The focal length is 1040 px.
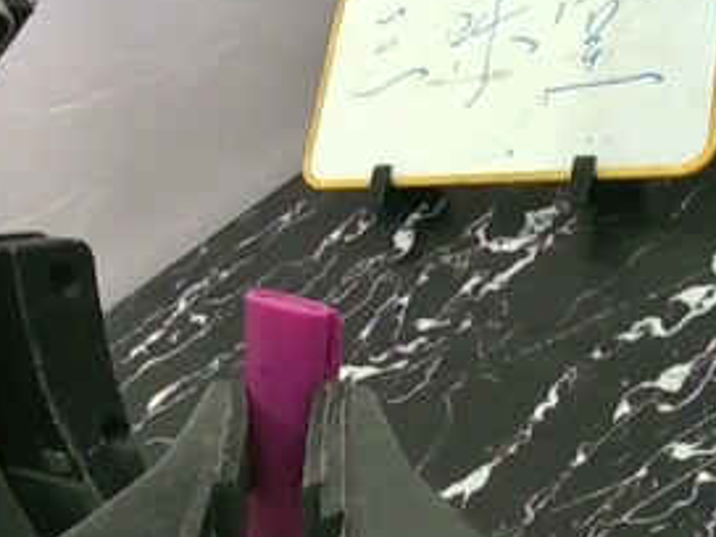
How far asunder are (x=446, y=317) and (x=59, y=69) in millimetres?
350

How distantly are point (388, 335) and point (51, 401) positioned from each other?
0.422 metres

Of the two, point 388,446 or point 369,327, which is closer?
point 388,446

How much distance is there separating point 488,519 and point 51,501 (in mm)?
306

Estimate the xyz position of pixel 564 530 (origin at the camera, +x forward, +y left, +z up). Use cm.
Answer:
(44.4, -8.9, -11.3)

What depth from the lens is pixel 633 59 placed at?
2.060 feet

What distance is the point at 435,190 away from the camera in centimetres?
73.0

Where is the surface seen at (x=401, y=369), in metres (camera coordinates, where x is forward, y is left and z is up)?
(0.580, -0.024, -0.057)

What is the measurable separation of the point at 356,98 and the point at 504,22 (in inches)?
4.72

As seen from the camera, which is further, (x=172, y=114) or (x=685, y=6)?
(x=172, y=114)

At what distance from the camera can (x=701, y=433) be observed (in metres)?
0.459

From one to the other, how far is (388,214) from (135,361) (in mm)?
202

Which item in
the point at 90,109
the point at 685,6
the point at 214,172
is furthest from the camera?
the point at 214,172

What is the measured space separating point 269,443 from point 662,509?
1.094 ft

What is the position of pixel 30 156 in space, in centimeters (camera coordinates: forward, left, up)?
(75.4, 24.0, 8.1)

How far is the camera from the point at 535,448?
49.0cm

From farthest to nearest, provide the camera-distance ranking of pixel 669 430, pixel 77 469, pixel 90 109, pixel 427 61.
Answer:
pixel 90 109, pixel 427 61, pixel 669 430, pixel 77 469

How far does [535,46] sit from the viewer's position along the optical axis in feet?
2.206

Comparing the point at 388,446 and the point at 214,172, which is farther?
the point at 214,172

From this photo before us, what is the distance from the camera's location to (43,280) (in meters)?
0.203

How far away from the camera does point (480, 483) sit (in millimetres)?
486

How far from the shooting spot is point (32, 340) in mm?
197

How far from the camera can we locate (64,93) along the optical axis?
756 millimetres
